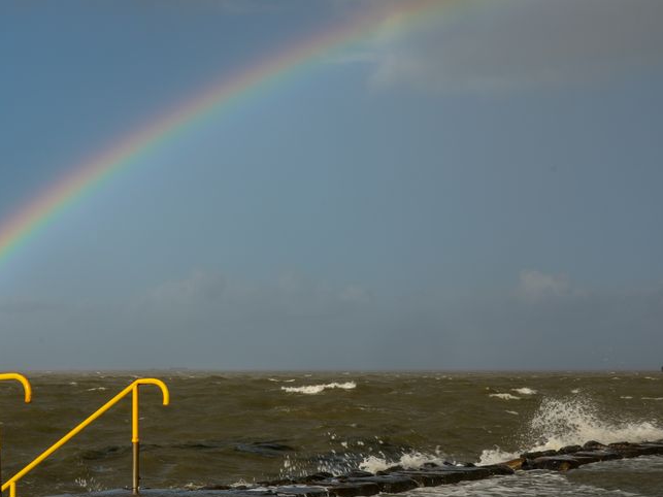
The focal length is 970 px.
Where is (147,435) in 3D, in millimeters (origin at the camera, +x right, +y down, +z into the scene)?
(-4154, 4244, 21702)

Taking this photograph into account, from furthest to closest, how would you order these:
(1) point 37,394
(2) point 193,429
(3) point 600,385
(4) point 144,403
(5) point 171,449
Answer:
1. (3) point 600,385
2. (1) point 37,394
3. (4) point 144,403
4. (2) point 193,429
5. (5) point 171,449

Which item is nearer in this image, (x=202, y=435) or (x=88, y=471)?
(x=88, y=471)

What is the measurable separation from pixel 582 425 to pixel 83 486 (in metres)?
13.8

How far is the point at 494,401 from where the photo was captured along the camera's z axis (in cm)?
3630

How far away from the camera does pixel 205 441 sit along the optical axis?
816 inches

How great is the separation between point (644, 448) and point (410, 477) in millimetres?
6703

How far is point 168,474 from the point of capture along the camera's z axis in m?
15.8

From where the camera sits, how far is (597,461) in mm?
14676

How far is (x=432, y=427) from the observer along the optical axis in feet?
81.9

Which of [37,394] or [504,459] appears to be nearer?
[504,459]

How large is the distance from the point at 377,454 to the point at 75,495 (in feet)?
37.5

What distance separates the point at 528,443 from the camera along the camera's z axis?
2214 centimetres

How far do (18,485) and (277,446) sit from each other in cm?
656

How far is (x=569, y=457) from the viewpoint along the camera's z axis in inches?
561

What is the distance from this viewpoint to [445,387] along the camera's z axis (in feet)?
180

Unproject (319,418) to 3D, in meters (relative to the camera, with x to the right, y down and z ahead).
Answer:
(-0.35, 4.78, 27.28)

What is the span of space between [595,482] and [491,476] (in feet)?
4.09

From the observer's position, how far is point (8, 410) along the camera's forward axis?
91.6 ft

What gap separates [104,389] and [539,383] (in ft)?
122

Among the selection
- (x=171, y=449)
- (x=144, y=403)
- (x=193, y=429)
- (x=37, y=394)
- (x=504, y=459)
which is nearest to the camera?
(x=504, y=459)

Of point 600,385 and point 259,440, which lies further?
point 600,385

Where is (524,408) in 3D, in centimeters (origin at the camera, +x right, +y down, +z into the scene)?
(652, 545, 3336)
